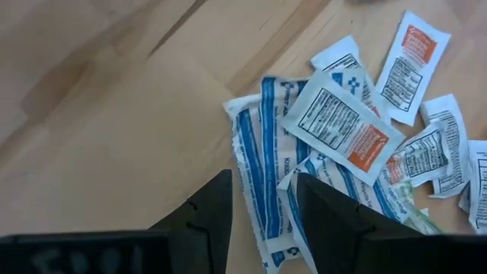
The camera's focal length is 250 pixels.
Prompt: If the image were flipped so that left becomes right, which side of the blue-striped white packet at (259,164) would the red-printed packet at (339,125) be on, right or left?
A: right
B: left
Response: B

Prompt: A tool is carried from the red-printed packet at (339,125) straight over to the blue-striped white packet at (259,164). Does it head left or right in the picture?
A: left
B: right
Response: A

